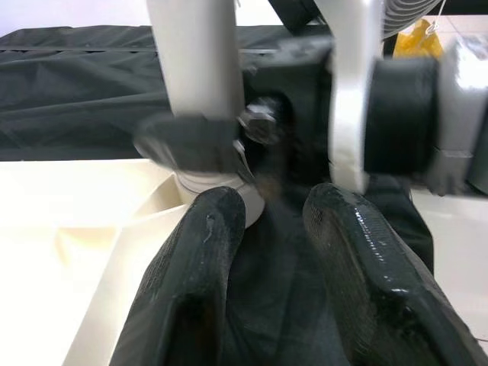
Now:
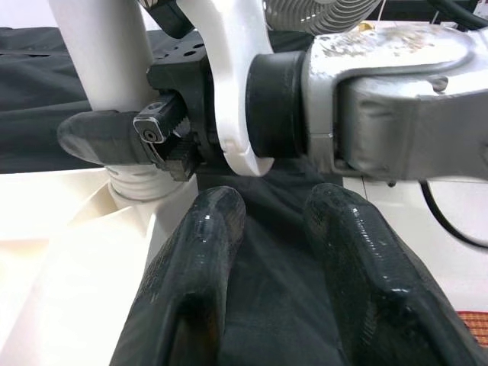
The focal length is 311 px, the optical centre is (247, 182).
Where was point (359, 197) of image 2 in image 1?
on the gripper
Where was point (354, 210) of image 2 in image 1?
on the gripper
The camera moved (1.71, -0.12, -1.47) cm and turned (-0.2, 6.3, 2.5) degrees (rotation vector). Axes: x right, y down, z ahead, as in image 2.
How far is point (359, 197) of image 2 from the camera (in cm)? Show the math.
Same point in image 1: it moves with the camera, so can't triangulate
Depth: about 7.9 cm
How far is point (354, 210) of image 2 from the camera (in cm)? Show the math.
Same point in image 1: it moves with the camera, so can't triangulate
Depth: about 7.1 cm
